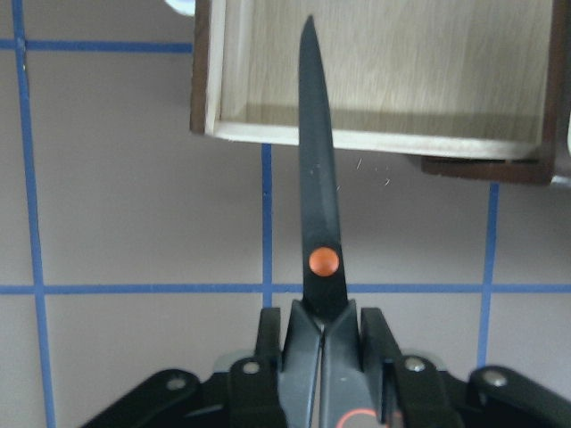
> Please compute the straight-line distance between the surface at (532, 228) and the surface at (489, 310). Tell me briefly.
About 9.9cm apart.
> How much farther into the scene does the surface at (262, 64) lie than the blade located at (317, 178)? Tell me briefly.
That's about 19.2cm.
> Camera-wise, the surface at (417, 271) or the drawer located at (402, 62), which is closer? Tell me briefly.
The drawer located at (402, 62) is nearer.
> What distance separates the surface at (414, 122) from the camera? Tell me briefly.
It's about 33.9cm away.
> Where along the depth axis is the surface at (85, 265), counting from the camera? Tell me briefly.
I'd say 43.2cm.
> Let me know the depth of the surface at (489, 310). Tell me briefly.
About 44.9cm.
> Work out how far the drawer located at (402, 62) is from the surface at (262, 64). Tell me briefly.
About 11.1cm.
